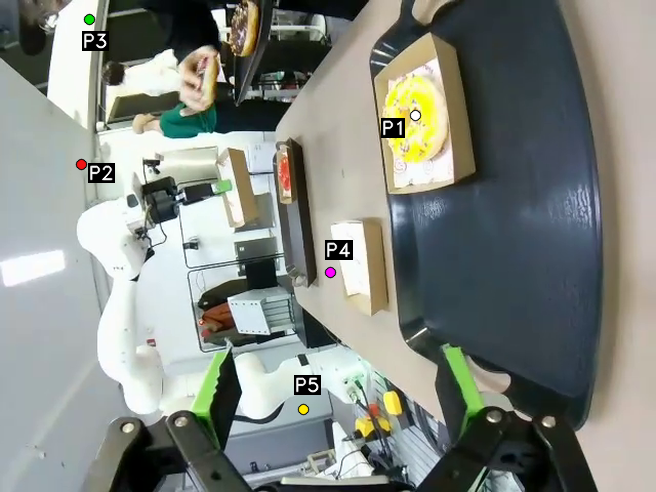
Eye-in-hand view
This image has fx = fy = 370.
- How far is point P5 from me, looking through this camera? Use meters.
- 4.519 metres
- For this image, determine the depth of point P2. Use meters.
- 3.345 metres
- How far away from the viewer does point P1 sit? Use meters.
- 0.342 metres
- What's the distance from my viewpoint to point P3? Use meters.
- 3.235 metres
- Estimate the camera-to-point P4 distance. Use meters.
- 0.818 metres
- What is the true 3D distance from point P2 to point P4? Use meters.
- 3.836 metres
